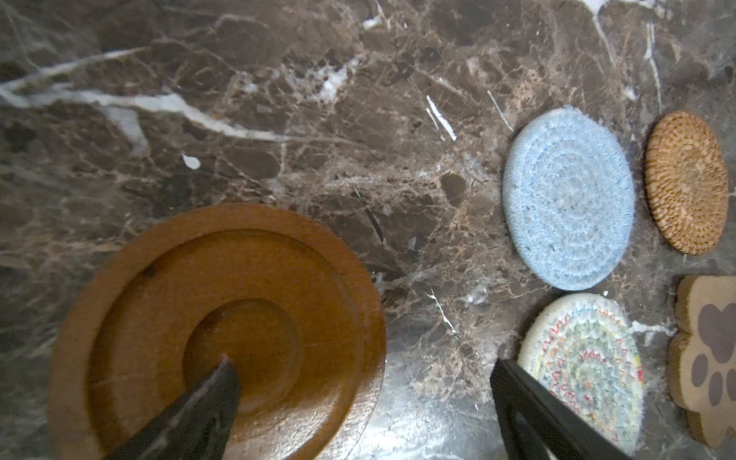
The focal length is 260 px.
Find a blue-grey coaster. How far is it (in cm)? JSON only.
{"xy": [568, 186], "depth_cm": 15.7}
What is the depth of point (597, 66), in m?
0.182
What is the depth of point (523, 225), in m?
0.143
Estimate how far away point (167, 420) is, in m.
0.066
